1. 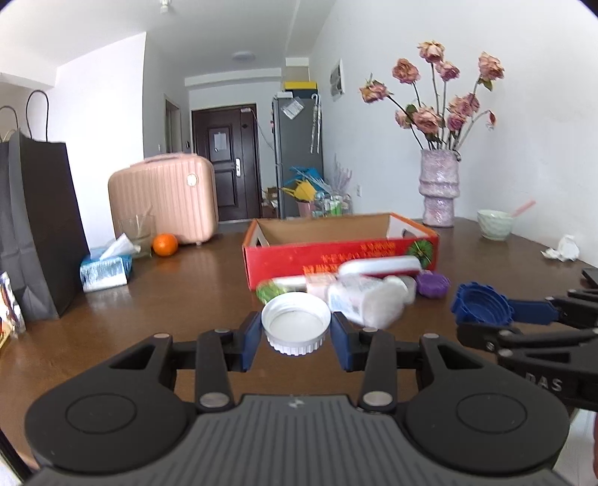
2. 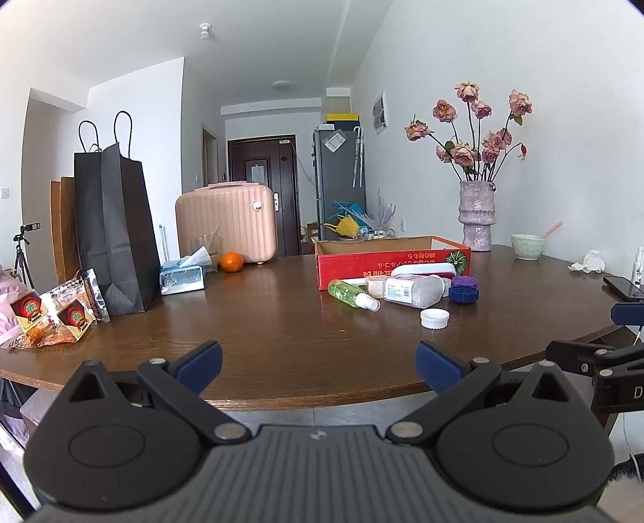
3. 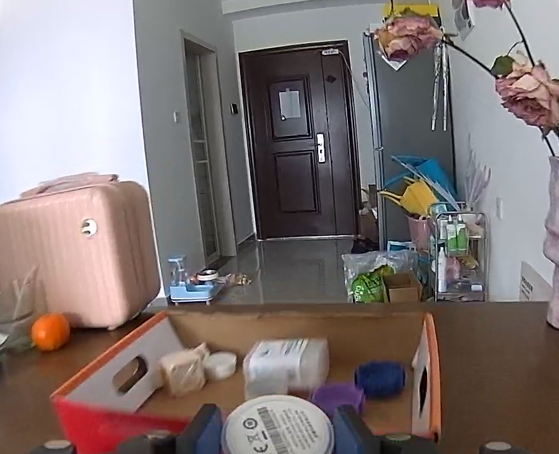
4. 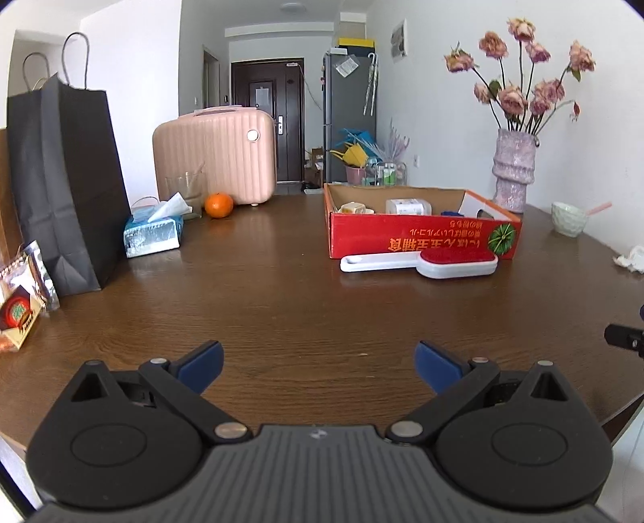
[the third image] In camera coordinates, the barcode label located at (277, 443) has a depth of 4.9 inches.
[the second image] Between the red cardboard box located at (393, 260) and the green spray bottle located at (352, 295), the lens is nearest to the green spray bottle.
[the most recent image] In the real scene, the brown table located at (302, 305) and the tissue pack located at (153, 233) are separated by 12.0 inches, point to point.
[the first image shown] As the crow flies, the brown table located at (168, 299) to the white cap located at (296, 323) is 13.1 inches.
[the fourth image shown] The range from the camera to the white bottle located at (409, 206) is 21.8 inches.
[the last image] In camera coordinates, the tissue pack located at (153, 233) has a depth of 17.7 inches.
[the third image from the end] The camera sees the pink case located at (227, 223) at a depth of 32.9 inches.
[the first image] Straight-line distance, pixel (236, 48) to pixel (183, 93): 55.5 inches.
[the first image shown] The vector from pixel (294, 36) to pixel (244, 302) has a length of 134.6 inches.
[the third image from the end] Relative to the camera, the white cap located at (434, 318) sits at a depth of 14.9 inches.
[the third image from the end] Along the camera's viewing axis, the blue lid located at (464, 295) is 17.9 inches out.
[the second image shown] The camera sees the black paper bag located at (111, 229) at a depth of 18.0 inches.
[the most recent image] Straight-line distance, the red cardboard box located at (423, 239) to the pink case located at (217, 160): 19.1 inches.
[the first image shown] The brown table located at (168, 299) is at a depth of 16.0 inches.
